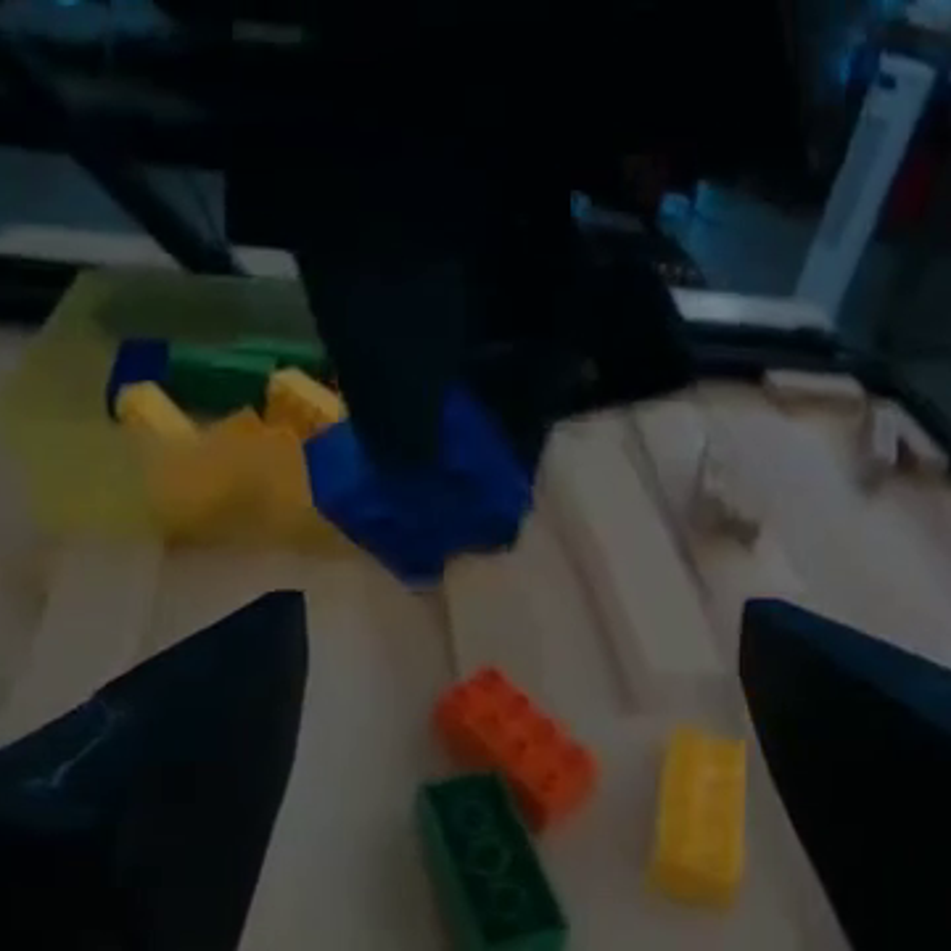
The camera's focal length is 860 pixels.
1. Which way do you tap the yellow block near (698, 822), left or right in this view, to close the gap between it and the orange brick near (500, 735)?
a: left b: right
a: left
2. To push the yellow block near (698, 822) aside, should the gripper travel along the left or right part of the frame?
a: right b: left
a: right
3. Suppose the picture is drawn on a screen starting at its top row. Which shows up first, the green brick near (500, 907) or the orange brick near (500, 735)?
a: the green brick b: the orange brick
b: the orange brick
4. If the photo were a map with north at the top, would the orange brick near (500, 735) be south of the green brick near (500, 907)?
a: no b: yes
a: no
